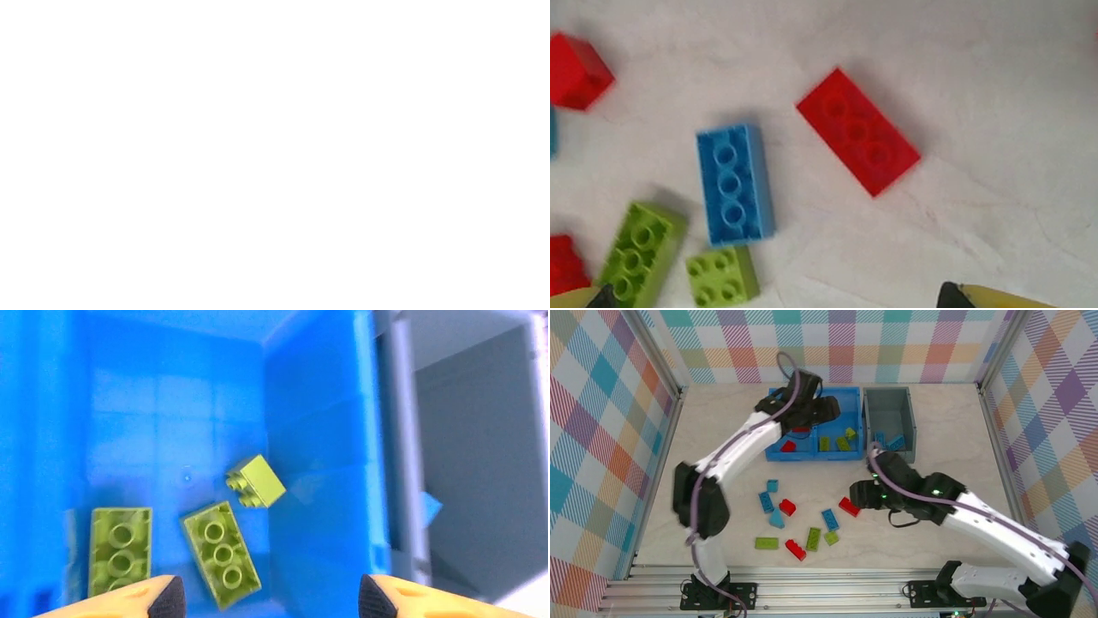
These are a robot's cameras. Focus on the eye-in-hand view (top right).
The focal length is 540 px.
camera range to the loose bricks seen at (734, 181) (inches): 11.7
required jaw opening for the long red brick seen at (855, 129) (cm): 3.1
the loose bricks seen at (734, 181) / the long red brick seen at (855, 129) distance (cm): 7.4
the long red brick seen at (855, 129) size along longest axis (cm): 6.3
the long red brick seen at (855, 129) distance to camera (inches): 10.8
